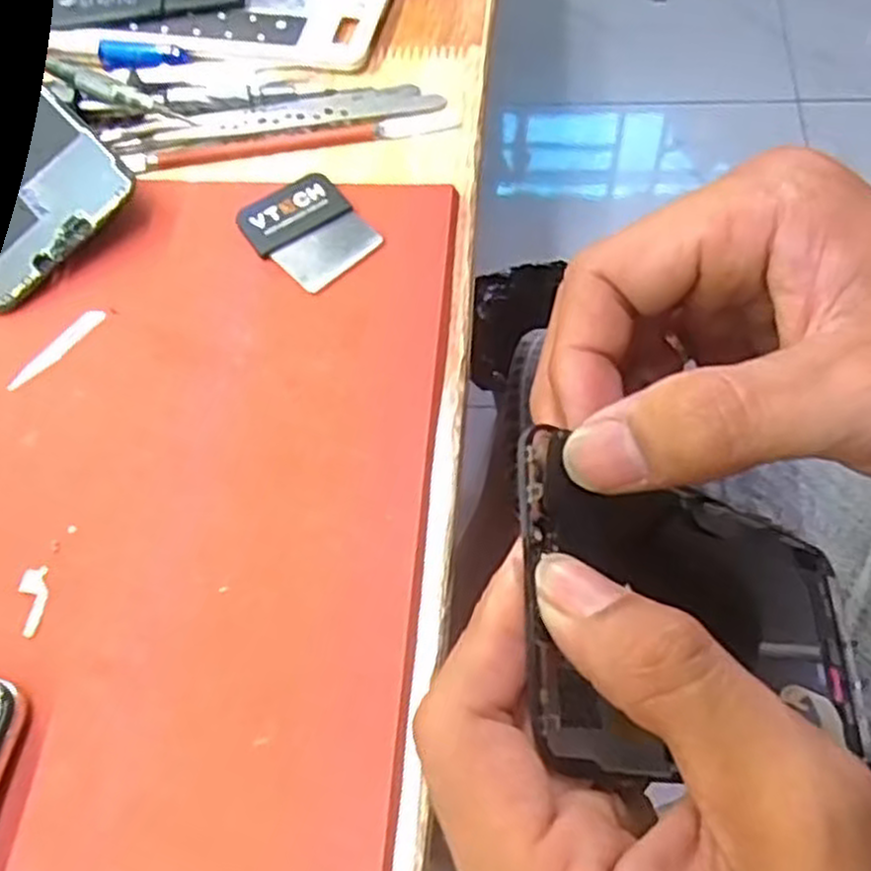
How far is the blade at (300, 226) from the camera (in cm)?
29.8
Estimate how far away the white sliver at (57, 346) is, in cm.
28.1
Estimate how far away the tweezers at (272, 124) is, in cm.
32.7
